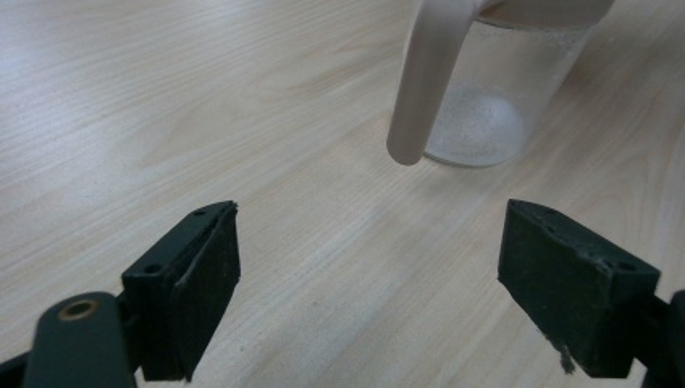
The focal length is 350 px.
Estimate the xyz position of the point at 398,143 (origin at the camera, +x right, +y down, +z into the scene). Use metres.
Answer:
(0.023, -0.022, 0.148)

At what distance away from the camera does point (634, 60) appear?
0.279 metres

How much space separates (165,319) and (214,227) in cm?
2.5

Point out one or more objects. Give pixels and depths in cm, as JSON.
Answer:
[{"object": "pitcher", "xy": [500, 89], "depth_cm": 15.1}]

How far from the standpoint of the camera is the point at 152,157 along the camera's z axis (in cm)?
17.9

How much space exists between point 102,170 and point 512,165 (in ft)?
0.696

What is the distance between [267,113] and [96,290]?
0.123 metres

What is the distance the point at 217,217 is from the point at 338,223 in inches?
3.18

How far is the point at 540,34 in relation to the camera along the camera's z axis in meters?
0.131

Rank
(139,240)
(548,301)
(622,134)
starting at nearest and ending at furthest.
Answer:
(548,301)
(139,240)
(622,134)

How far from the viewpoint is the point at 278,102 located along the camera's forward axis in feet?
0.706

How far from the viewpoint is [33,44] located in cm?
23.9

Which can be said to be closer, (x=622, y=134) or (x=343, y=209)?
(x=343, y=209)

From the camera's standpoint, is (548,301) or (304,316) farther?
(304,316)

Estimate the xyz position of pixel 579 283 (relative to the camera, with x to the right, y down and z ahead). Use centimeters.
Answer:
(4.6, 1.7, 6.8)

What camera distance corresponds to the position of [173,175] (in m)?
0.172

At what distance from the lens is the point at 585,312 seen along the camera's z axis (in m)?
0.066

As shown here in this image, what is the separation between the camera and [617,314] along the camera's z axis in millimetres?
62
